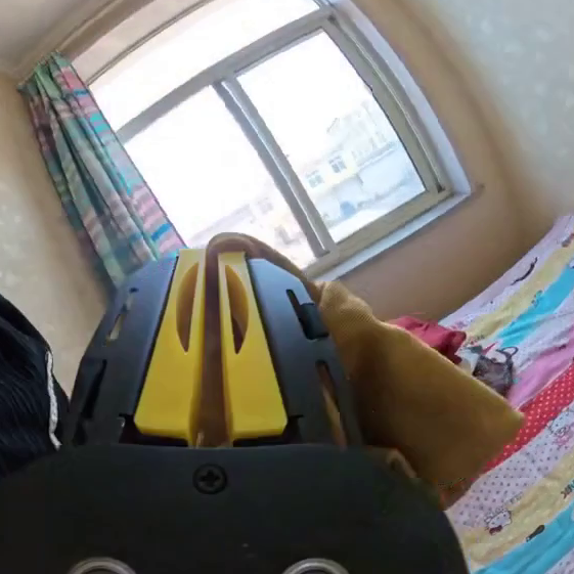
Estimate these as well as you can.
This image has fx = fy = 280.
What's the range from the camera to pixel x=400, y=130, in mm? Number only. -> 1454
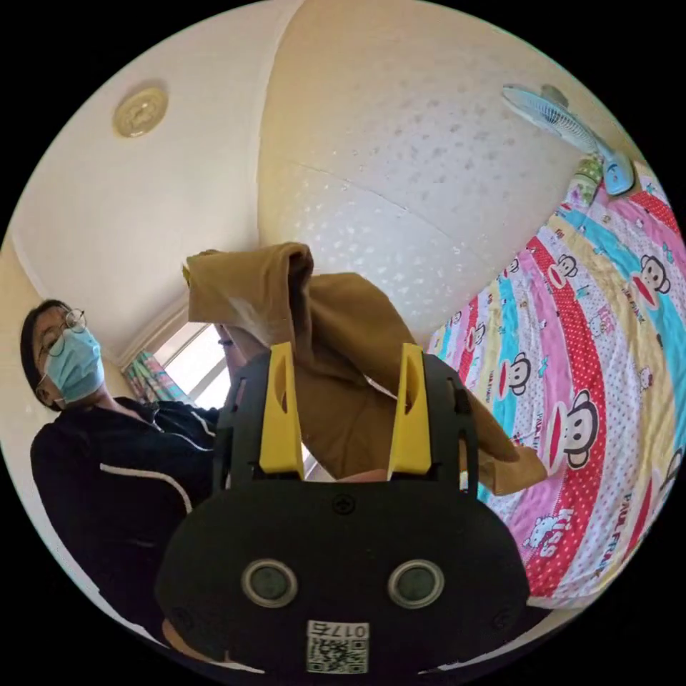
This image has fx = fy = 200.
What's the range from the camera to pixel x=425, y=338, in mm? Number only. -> 1903
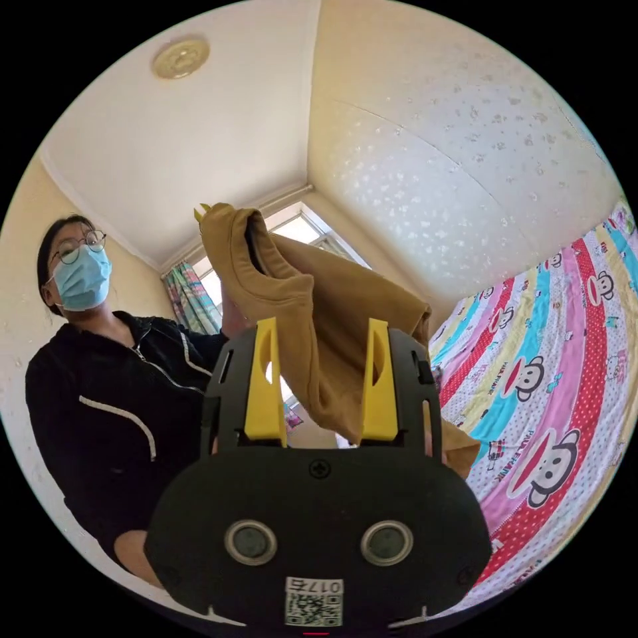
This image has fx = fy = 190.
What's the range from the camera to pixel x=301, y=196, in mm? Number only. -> 2051
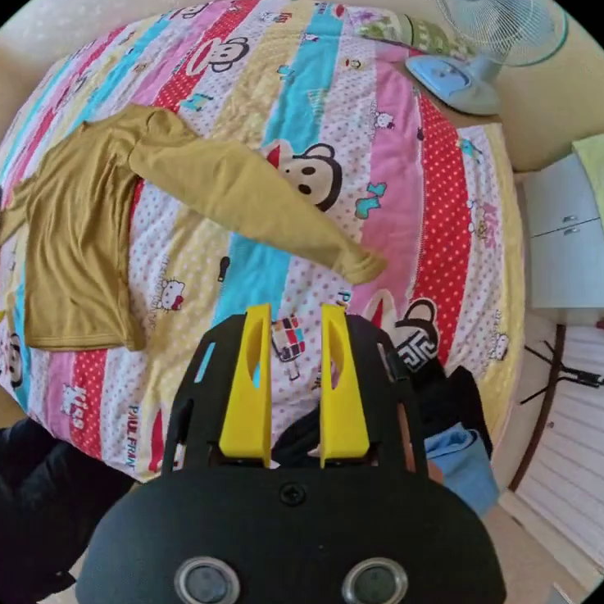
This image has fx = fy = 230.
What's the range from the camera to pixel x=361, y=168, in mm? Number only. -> 370
